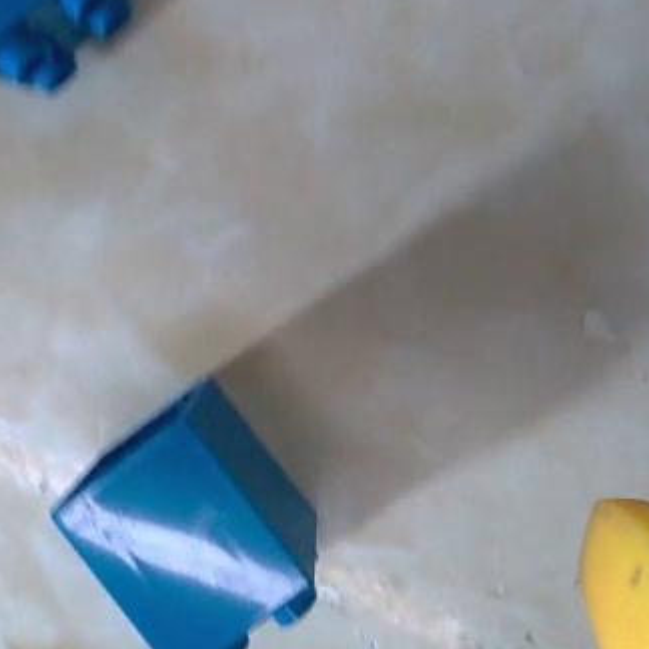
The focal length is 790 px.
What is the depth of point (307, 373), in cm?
16.6
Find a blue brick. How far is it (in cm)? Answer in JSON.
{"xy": [187, 551], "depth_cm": 13.7}
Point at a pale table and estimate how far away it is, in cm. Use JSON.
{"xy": [571, 55], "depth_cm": 15.8}
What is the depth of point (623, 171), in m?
0.158
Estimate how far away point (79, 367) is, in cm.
17.1
